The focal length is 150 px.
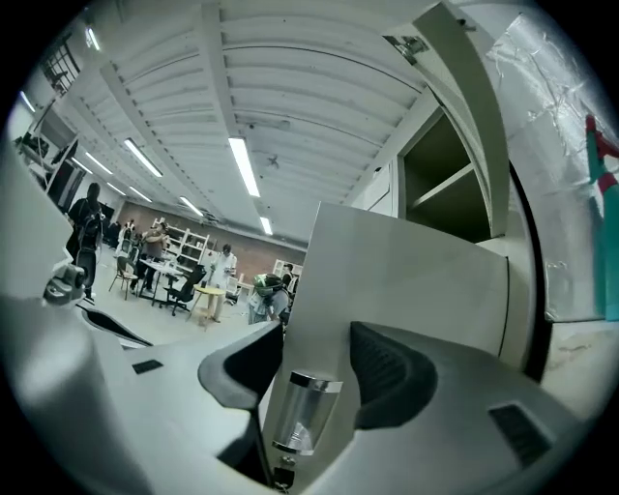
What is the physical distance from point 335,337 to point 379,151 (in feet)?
6.750

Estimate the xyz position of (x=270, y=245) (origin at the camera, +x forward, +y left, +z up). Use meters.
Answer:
(4.886, 1.414, 0.176)

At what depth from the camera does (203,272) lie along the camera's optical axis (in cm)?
270.1

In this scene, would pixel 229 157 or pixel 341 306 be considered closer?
pixel 341 306

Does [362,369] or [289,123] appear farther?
[289,123]

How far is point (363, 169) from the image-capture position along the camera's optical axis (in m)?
1.871

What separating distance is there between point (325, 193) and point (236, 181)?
1935mm

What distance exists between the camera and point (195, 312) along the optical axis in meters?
2.534

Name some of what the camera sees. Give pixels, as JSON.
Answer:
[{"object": "chrome handle", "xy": [299, 411]}]

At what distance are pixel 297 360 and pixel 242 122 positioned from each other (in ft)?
7.828

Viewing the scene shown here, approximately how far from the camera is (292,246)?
4.768 metres

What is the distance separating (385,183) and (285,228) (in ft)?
14.059

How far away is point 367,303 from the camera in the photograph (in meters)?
0.108

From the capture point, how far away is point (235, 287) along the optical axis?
4536 millimetres

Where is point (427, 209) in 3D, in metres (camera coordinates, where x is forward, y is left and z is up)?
(0.380, -0.361, 0.128)

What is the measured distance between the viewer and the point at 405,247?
0.115m

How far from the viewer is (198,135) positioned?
1644 mm

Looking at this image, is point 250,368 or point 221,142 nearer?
point 250,368
